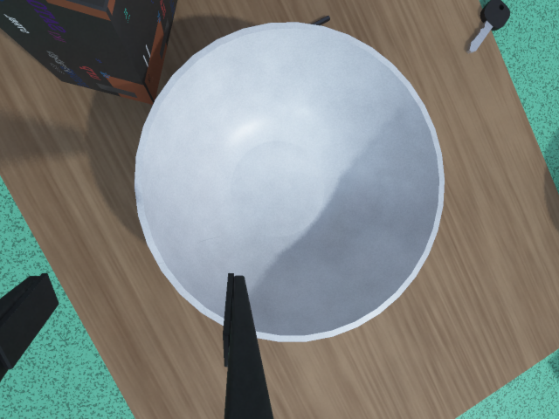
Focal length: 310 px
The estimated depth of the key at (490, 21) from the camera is 9.3 in.
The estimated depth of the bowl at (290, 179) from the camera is 8.0 in.
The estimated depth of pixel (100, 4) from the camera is 3.8 in.
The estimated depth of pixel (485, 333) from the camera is 9.5 in.
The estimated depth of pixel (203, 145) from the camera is 7.1 in.
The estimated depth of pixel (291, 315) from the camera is 6.6 in.
